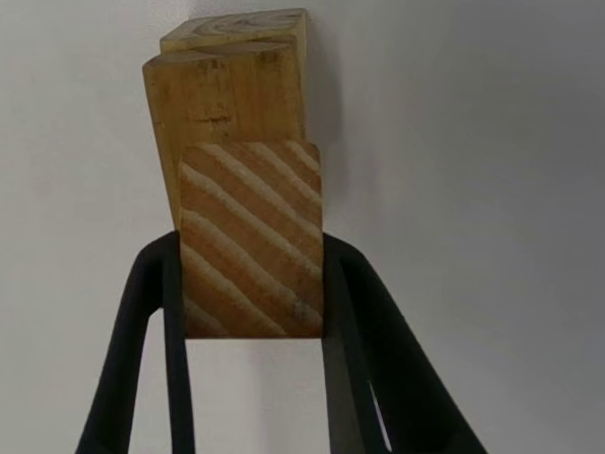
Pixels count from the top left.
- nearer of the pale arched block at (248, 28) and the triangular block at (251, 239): the triangular block
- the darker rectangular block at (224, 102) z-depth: 121 millimetres
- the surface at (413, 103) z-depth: 170 millimetres
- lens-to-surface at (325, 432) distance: 219 millimetres
